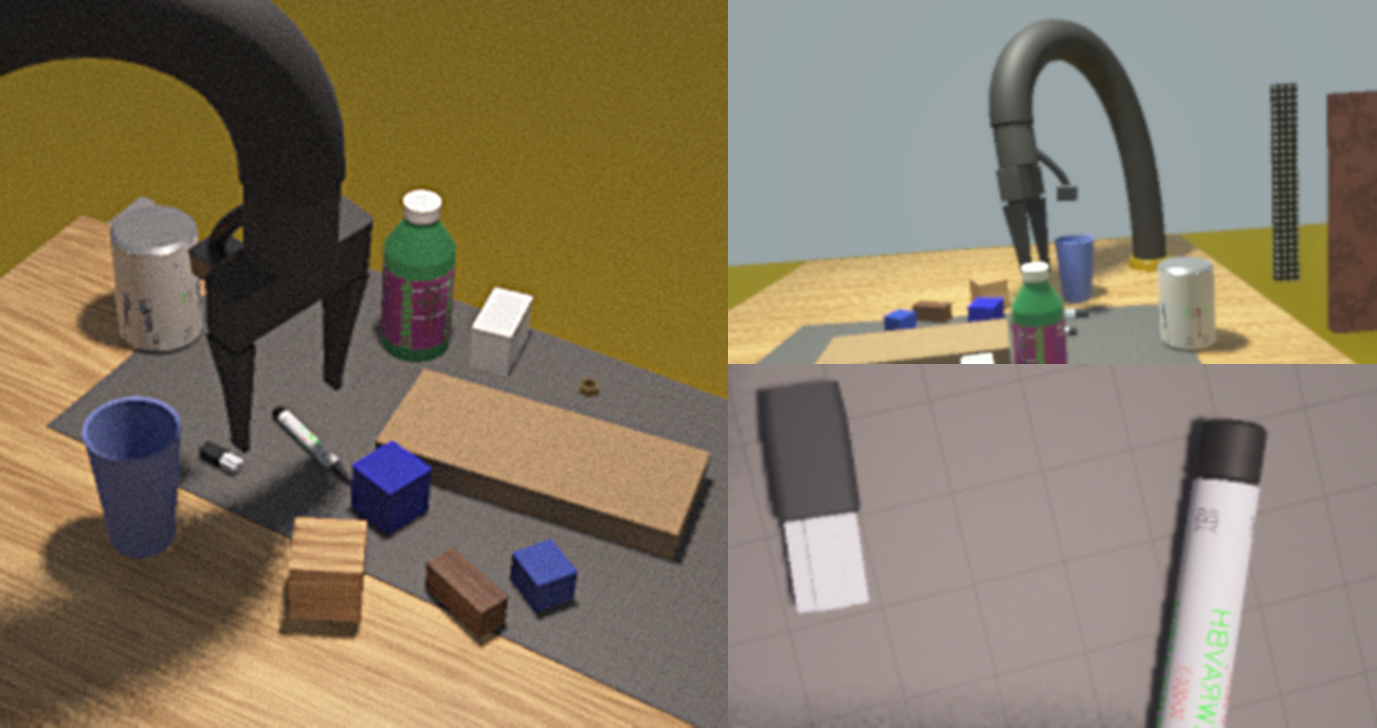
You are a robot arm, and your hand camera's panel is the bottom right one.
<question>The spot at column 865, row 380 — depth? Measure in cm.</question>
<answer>18.2cm</answer>
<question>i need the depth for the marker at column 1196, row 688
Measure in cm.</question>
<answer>18.3cm</answer>
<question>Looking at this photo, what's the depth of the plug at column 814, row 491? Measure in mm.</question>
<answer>170mm</answer>
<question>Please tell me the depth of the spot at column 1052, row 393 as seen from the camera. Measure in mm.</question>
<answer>188mm</answer>
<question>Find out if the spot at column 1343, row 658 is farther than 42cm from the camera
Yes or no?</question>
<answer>No</answer>
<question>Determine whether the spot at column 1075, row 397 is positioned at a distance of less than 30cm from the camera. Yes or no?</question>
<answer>Yes</answer>
